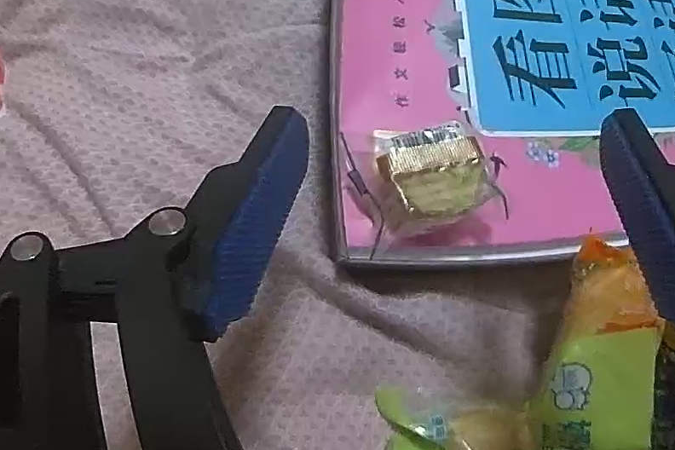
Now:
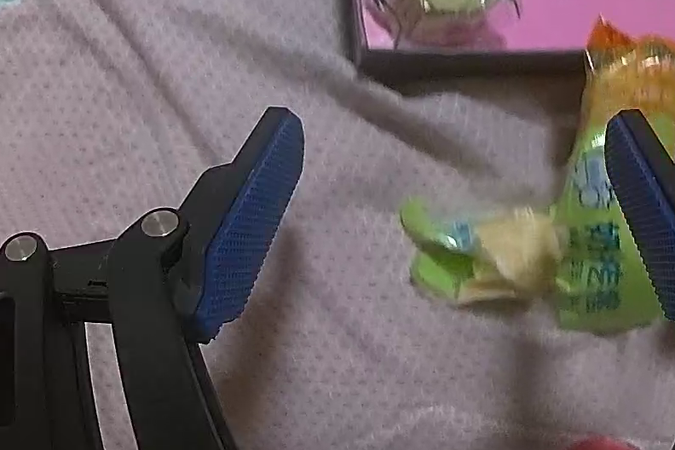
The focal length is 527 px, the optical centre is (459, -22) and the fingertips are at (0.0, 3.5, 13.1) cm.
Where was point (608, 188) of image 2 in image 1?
[582, 393]
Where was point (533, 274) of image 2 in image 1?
out of view
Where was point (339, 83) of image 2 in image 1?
[317, 281]
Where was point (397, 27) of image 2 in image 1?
[379, 220]
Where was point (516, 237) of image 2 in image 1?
[489, 432]
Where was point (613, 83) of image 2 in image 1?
[598, 298]
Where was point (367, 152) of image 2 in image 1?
[344, 345]
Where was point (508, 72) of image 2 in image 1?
[491, 270]
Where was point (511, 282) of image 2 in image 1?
out of view
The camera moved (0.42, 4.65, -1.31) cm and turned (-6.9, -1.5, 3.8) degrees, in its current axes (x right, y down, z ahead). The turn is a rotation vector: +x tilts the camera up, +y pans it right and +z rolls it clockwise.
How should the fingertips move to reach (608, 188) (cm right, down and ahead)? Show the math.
Same point in image 1: (582, 393)
Lens distortion: too large to triangulate
Estimated depth ≈ 15.0 cm
Right of the camera ≈ 4.6 cm
Down from the camera ≈ 6.5 cm
Offset = (right, down, depth) − fingertips = (4.6, 6.5, 15.0) − (0.0, 3.5, 13.1) = (4.6, 3.0, 1.9) cm
Between the fingers? no
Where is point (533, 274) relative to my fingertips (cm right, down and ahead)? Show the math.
Same point in image 1: out of view, so can't triangulate
Estimated depth ≈ 14.2 cm
Right of the camera ≈ 2.3 cm
Down from the camera ≈ 9.1 cm
Offset = (right, down, depth) − fingertips = (2.3, 9.1, 14.2) − (0.0, 3.5, 13.1) = (2.3, 5.6, 1.1) cm
Between the fingers? no
